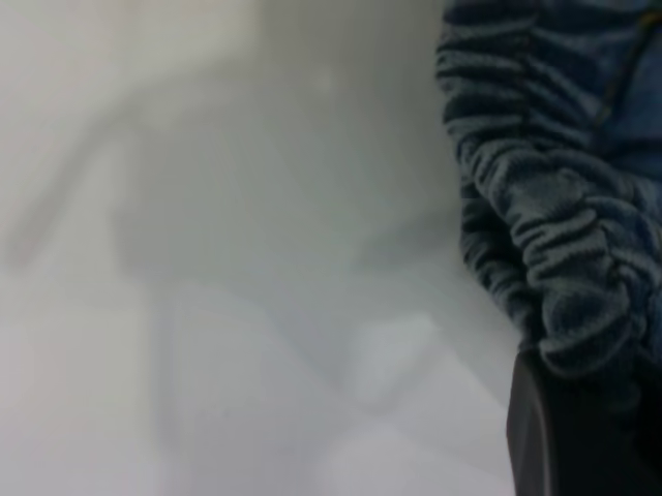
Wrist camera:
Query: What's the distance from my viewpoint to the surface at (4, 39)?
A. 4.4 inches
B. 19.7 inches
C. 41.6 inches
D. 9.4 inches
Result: D. 9.4 inches
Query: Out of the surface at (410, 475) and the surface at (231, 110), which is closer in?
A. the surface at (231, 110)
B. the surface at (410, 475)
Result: A. the surface at (231, 110)
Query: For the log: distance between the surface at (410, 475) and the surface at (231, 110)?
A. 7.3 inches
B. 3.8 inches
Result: A. 7.3 inches
